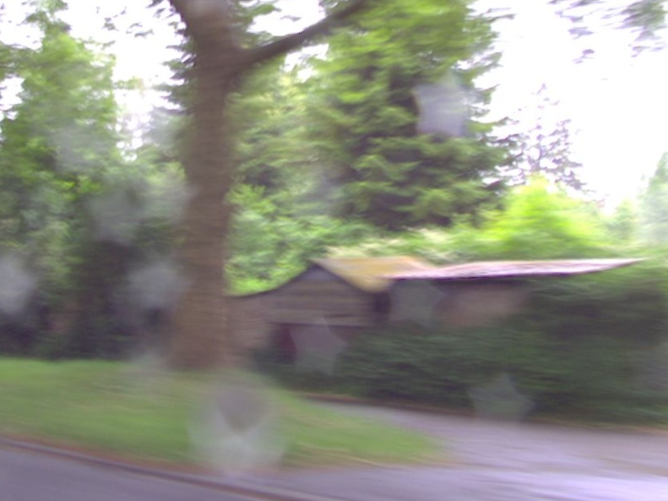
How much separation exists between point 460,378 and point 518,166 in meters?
22.2

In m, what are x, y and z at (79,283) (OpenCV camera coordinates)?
(-5.81, 0.72, 18.69)

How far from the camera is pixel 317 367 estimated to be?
16.0m

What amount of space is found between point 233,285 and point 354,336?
5.34 meters

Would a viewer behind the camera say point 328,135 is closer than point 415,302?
No

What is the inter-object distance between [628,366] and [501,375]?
1.77m

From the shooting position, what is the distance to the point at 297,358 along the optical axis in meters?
16.4

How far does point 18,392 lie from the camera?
8.96 metres

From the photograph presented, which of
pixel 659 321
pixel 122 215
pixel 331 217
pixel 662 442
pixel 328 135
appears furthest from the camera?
pixel 328 135

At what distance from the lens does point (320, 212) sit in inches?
1235

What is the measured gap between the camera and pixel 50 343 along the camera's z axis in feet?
61.3

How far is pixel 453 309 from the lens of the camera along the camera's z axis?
15.9 meters

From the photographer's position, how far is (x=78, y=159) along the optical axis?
2482 centimetres

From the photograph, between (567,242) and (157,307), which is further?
(567,242)

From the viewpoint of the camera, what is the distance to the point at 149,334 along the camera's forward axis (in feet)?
58.3

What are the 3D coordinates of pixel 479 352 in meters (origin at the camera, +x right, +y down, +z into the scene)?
(2.24, 1.59, 14.26)

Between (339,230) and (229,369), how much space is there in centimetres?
1979

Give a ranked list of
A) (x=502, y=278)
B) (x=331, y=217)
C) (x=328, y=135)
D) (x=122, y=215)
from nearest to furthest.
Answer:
(x=502, y=278) → (x=122, y=215) → (x=331, y=217) → (x=328, y=135)

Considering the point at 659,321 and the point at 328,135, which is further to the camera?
the point at 328,135

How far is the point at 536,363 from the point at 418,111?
1866cm

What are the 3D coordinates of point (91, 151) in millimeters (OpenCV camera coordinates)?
(-7923, -3179, 26870)

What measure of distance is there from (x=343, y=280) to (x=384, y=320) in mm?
1059

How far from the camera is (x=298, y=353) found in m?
16.4
